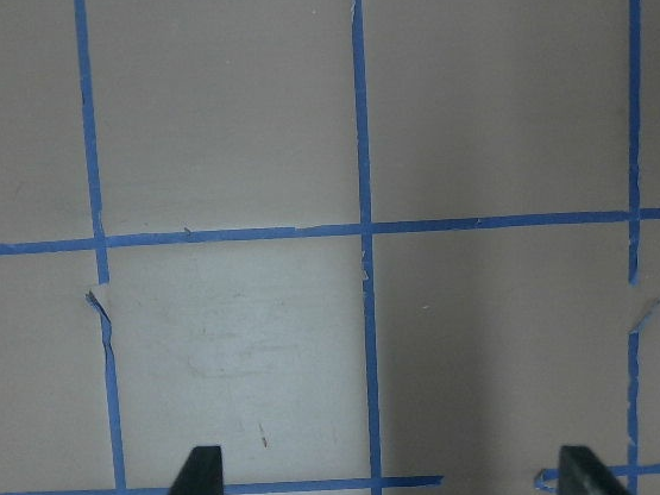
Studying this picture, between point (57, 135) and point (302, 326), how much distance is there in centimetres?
27.5

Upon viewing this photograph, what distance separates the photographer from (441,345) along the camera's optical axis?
49.9 centimetres

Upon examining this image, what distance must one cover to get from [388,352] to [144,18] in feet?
1.193

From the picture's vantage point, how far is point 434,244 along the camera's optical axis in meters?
0.493

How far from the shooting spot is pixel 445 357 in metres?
0.500

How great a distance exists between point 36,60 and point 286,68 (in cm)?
21.8

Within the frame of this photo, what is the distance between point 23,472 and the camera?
0.517 metres

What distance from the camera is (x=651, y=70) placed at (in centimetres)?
47.8

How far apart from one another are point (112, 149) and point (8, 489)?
33.4 cm

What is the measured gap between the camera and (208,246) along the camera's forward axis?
498 millimetres

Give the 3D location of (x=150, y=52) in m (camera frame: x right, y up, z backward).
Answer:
(-0.156, 0.169, -0.487)

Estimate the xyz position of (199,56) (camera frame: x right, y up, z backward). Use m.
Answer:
(-0.113, 0.166, -0.486)

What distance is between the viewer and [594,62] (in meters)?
0.479

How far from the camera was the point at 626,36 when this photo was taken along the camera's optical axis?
477mm

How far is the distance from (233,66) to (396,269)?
0.229 meters

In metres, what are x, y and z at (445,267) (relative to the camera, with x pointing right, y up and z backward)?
(0.104, -0.018, -0.494)

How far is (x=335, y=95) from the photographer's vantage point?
486mm

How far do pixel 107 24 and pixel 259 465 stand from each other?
417 mm
